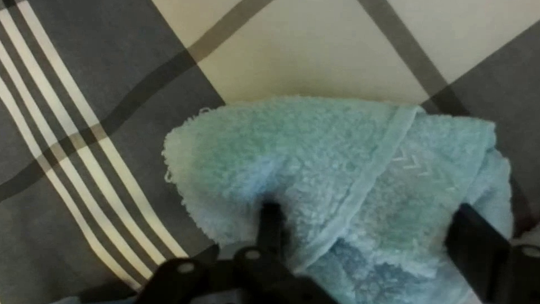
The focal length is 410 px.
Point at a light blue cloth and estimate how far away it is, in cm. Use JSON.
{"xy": [344, 174], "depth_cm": 15.0}
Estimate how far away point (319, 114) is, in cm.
15.7
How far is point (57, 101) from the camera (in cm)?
20.2
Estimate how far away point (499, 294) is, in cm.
12.7
